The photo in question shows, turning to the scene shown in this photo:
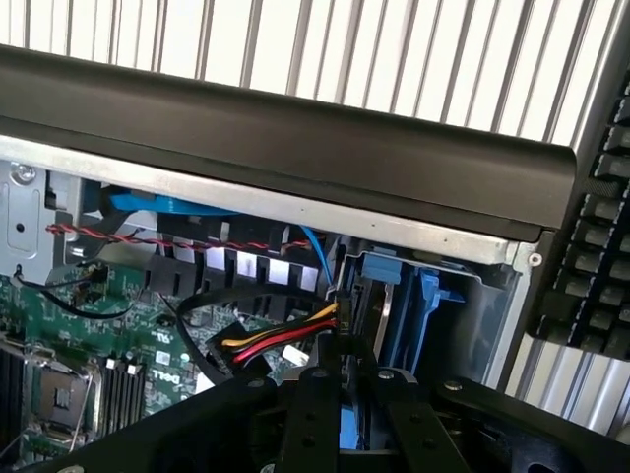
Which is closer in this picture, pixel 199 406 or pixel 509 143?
pixel 199 406

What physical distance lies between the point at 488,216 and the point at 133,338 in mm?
327

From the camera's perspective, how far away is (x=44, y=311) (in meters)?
0.361

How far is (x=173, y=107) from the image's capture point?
154 mm

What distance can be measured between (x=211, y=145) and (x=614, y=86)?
0.942 ft

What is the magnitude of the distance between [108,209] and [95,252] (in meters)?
0.023

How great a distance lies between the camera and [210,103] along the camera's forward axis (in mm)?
152

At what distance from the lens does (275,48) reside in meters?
0.315

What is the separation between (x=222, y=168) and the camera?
6.12 inches

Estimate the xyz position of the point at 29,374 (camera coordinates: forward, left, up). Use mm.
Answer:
(373, 278, -131)

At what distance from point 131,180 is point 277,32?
213 mm

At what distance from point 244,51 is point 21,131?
0.653 ft

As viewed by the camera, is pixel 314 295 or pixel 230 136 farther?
pixel 314 295

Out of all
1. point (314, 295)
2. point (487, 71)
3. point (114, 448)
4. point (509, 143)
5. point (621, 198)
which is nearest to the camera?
point (114, 448)

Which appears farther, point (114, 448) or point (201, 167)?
point (201, 167)

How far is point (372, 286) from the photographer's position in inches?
6.89

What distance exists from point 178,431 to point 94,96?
0.141m

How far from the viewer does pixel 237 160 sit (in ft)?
0.503

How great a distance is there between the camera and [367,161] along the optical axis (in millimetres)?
146

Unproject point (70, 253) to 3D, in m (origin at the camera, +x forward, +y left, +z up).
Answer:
(0.184, 0.117, -0.006)

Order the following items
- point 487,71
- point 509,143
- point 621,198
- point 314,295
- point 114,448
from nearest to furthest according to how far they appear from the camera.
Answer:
point 114,448, point 509,143, point 314,295, point 621,198, point 487,71

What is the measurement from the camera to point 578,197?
11.04 inches

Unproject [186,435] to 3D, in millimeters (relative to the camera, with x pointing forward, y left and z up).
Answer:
(81, 27, -41)
